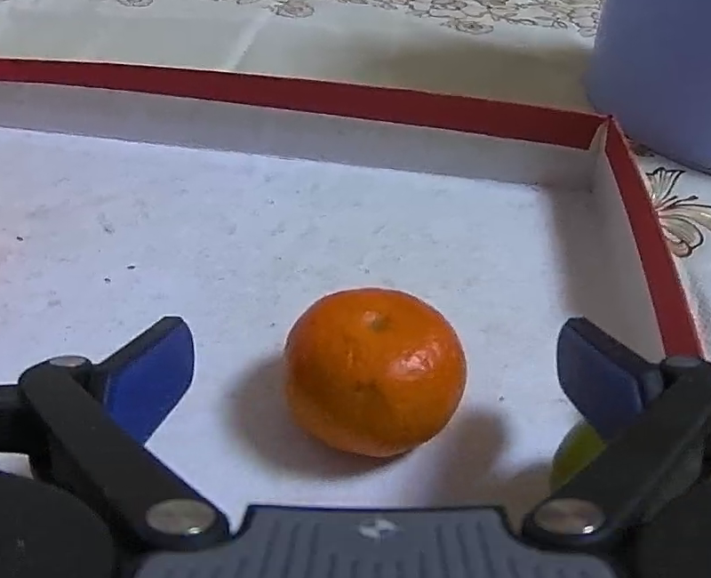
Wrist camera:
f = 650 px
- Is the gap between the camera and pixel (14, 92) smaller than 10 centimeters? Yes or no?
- no
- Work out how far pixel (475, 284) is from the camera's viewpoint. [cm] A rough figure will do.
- 22 centimeters
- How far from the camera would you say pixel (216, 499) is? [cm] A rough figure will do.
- 16 centimeters
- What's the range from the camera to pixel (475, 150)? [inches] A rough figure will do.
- 10 inches
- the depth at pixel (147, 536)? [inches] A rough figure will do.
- 2 inches
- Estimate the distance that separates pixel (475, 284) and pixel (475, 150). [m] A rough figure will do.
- 0.07 meters
